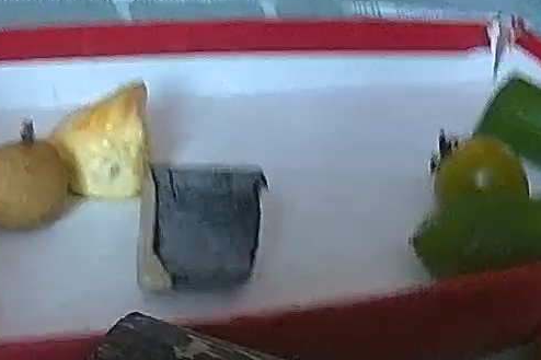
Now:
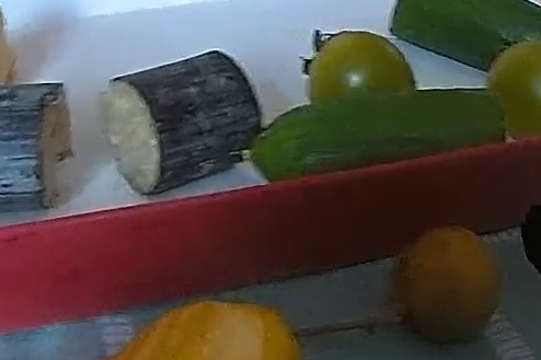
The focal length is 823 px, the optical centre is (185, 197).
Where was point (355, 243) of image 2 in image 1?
[506, 324]
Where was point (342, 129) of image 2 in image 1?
[491, 225]
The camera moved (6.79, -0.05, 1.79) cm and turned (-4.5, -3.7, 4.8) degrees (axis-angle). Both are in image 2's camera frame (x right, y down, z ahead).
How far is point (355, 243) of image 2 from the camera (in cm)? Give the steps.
Match in image 1: (506, 324)
Lens distortion: too large to triangulate
Depth by eye ≈ 20.3 cm
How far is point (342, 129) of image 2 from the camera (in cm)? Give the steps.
Match in image 1: (491, 225)
Lens distortion: too large to triangulate
Depth by eye ≈ 21.7 cm
